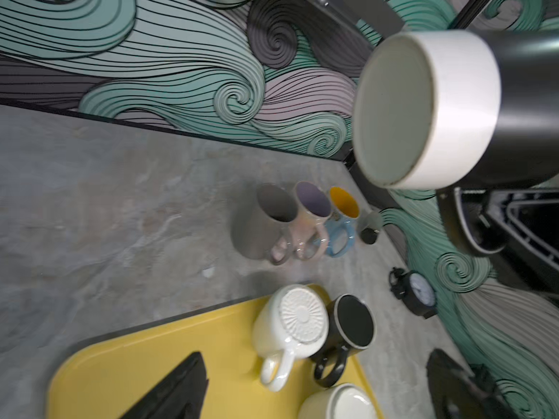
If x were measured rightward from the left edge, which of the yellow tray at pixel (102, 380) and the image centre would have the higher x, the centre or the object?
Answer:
the centre
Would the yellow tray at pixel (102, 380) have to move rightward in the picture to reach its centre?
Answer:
yes
